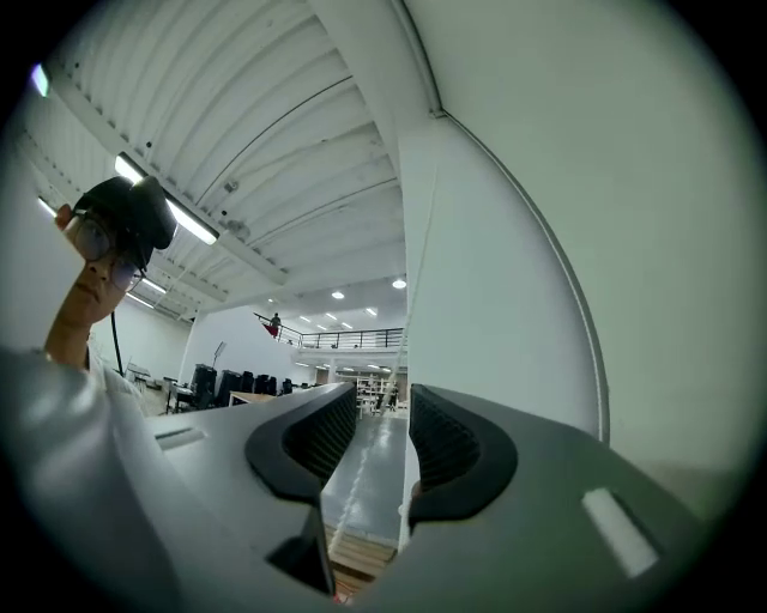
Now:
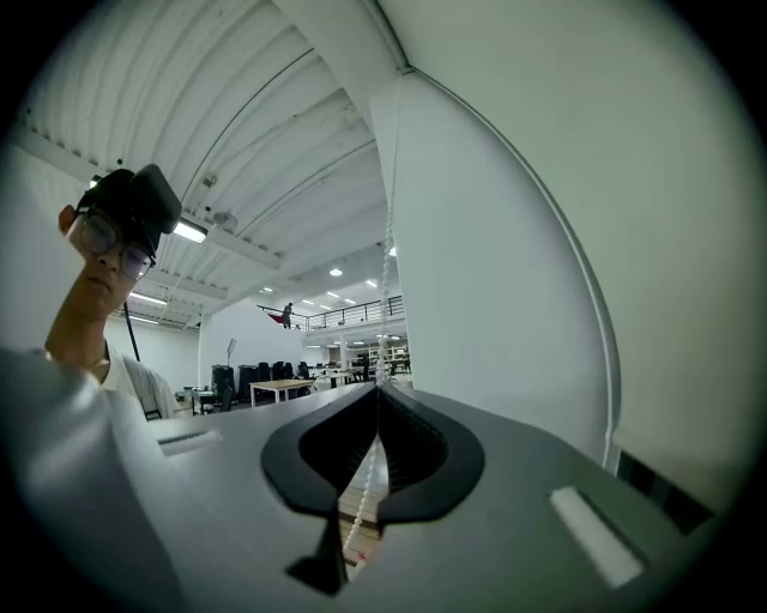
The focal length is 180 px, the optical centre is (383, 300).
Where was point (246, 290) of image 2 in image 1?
[246, 298]
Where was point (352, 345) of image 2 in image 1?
[342, 370]
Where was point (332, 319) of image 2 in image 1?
[326, 340]
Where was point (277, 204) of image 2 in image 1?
[292, 222]
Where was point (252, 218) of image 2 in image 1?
[265, 231]
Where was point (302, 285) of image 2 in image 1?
[303, 302]
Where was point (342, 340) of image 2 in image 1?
[332, 364]
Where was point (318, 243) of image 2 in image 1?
[325, 267]
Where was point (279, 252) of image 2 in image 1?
[286, 268]
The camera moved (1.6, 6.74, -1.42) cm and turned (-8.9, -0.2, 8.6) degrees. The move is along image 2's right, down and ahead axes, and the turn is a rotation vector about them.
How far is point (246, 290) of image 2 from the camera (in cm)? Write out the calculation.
Same point in image 1: (246, 298)
Lens distortion: too large to triangulate
Depth ≈ 242.5 cm
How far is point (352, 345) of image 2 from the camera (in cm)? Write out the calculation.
Same point in image 1: (342, 370)
Lens distortion: small
Without the rotation = (342, 370) rotated by (8.9, 0.2, -8.6) degrees = (353, 344)
Disparity in x = 353 − 352 = 1 px, too small to triangulate
Depth ≈ 492.7 cm
